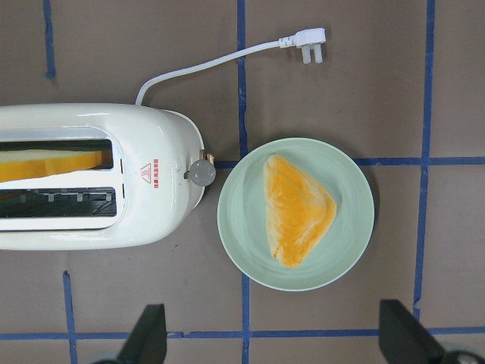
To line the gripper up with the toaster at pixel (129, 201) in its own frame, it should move 11.3 cm to the left and 2.8 cm up.
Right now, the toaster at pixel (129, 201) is 19.0 cm from the gripper tips.
